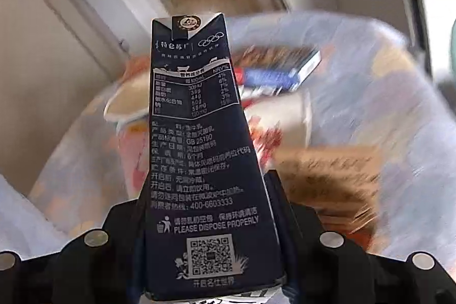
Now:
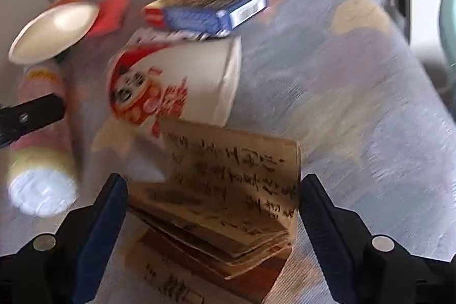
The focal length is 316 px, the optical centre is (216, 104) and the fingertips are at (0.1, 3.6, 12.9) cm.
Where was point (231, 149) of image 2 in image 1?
[333, 160]
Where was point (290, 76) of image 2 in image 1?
[349, 113]
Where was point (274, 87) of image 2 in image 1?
[339, 122]
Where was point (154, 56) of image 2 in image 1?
[251, 108]
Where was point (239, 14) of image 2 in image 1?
[305, 71]
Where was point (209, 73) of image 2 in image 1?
[293, 117]
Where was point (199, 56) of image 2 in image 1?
[283, 105]
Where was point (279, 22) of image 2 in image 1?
[333, 72]
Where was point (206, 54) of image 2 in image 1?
[287, 103]
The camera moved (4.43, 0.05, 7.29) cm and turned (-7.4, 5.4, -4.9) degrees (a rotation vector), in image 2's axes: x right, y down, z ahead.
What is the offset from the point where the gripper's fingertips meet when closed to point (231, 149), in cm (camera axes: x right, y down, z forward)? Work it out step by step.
Same point in image 1: (333, 160)
Lens distortion: too large to triangulate
Depth ≈ 11.5 cm
Right of the camera = (x − centre x) × depth / focal length = (231 − 216) × 11.5 / 316 = 0.5 cm
Down from the camera = (y − centre y) × depth / focal length = (149 − 104) × 11.5 / 316 = 1.6 cm
Offset = (right, down, depth) − fingertips = (0.5, 1.6, 11.5) − (0.1, 3.6, 12.9) = (0.4, -2.0, -1.4) cm
If I closed now, would that point be between the fingertips? no
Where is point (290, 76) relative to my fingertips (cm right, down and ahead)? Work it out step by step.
Same point in image 1: (349, 113)
Lens distortion: too large to triangulate
Depth ≈ 19.2 cm
Right of the camera = (x − centre x) × depth / focal length = (290 − 216) × 19.2 / 316 = 4.5 cm
Down from the camera = (y − centre y) × depth / focal length = (76 − 104) × 19.2 / 316 = -1.7 cm
Offset = (right, down, depth) − fingertips = (4.5, -1.7, 19.2) − (0.1, 3.6, 12.9) = (4.4, -5.3, 6.3) cm
If I closed now, would that point be between the fingertips? no
